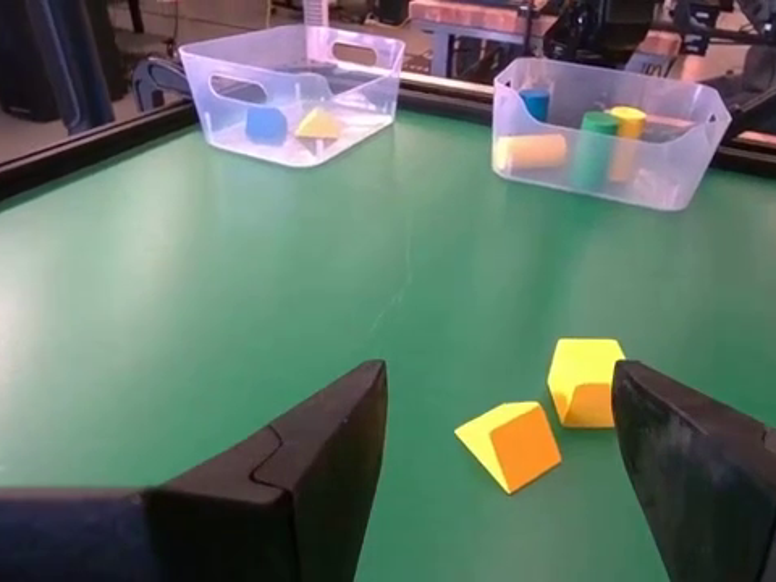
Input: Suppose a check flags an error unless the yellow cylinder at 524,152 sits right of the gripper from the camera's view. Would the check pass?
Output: Yes.
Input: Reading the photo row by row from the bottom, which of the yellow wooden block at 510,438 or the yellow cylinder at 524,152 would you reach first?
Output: The yellow wooden block.
